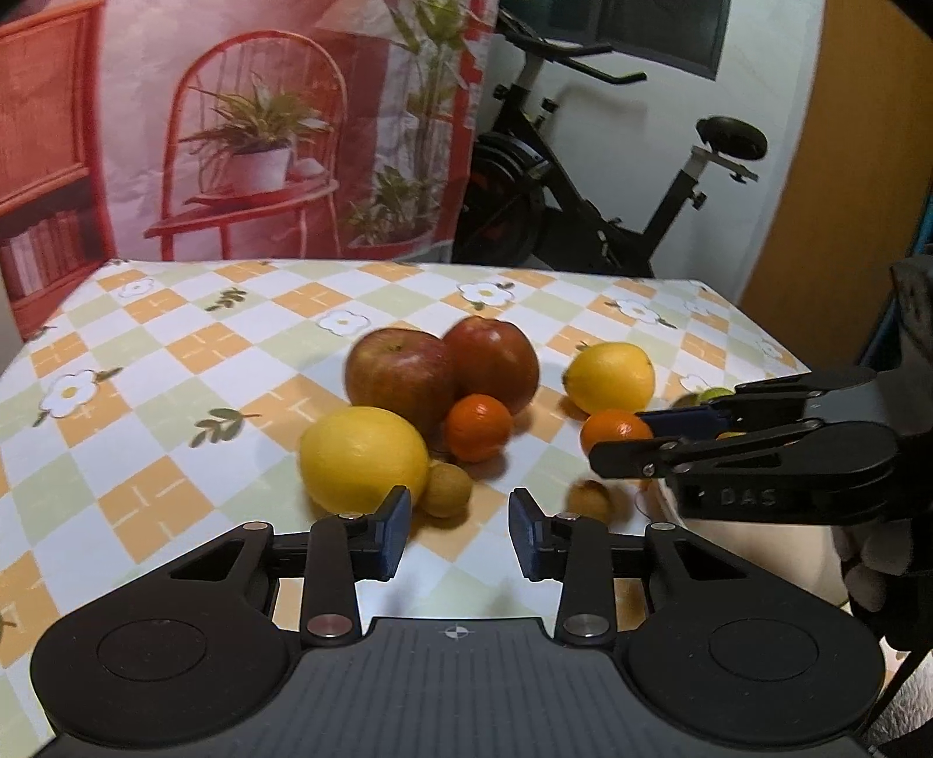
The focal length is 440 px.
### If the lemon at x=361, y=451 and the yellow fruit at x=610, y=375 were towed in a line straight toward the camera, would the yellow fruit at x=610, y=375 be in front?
no

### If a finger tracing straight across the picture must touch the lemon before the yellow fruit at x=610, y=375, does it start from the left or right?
left

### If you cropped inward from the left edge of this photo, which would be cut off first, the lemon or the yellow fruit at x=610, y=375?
the lemon

